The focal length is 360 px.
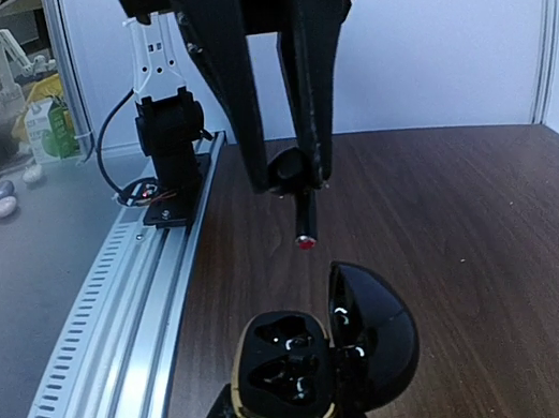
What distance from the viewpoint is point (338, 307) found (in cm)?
9.2

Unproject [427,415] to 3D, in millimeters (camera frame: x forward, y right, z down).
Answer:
(220, 108, 150)

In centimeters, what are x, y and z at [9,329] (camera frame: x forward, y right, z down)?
(30.8, -29.7, 13.3)

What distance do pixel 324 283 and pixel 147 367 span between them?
18.3cm

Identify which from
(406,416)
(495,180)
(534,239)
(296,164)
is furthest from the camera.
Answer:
(495,180)

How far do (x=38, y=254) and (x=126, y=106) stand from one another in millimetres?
361

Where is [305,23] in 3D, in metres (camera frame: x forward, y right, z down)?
(0.090, 0.007, -0.051)

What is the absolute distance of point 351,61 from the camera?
0.63 m

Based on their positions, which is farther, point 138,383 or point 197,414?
point 138,383

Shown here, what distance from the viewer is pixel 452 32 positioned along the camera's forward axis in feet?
1.96

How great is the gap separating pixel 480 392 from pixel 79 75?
2.586 feet

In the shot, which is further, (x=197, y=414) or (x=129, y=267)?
(x=129, y=267)

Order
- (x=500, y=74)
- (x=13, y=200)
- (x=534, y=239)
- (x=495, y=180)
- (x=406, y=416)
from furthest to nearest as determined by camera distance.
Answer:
(x=500, y=74), (x=13, y=200), (x=495, y=180), (x=534, y=239), (x=406, y=416)

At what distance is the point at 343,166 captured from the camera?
543 mm

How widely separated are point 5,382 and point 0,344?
0.06 metres

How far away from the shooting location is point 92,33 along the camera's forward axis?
0.58 metres

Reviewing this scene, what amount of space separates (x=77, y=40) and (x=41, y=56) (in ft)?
1.95

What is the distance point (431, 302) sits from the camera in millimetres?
310

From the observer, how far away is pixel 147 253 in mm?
407

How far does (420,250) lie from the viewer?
373mm

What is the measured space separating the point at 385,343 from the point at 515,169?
0.56 meters

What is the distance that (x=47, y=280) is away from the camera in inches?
14.78

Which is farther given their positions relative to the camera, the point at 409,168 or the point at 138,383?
the point at 409,168
